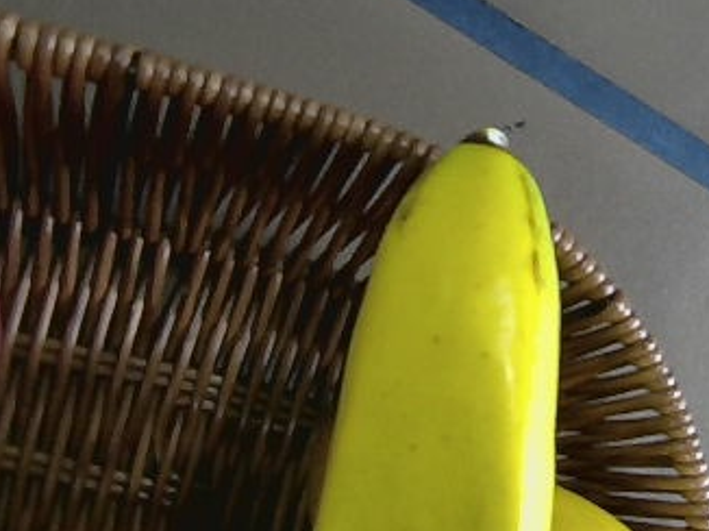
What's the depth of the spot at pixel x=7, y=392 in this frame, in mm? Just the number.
226
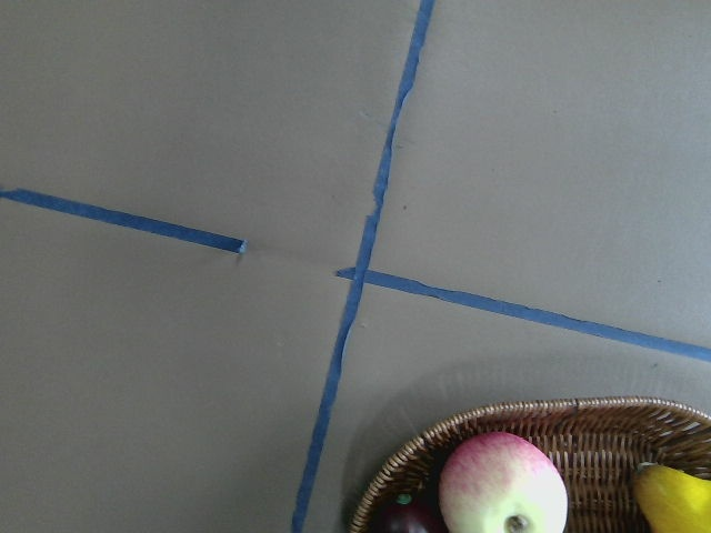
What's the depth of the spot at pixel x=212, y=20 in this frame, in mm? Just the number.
378
